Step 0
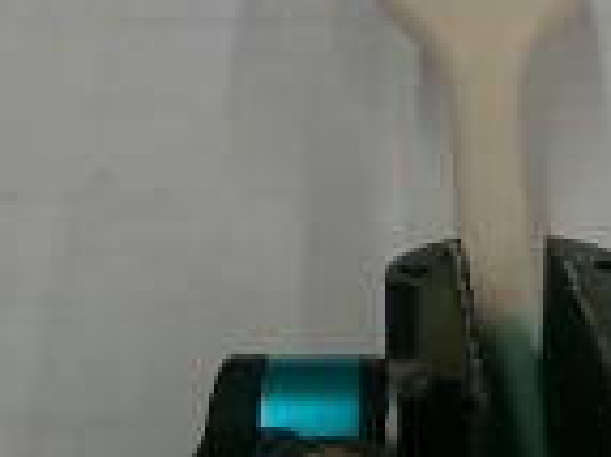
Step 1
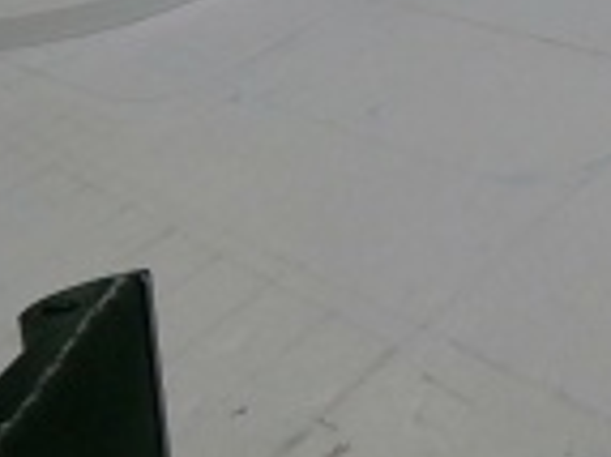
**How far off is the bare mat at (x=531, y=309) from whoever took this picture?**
195 millimetres

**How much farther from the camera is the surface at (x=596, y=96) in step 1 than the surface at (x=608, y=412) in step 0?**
191 millimetres

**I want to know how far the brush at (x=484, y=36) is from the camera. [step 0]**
125 millimetres

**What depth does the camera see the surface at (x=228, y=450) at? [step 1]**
181 millimetres

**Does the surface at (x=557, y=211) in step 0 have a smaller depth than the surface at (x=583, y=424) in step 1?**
yes

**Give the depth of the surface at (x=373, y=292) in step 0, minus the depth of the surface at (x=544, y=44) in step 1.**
-151 millimetres

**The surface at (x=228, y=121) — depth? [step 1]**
288 millimetres

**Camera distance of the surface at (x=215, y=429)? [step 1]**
186 millimetres

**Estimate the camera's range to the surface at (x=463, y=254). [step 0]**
100 millimetres

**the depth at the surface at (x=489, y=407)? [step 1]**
176 millimetres

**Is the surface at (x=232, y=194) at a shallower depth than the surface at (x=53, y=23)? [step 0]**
yes

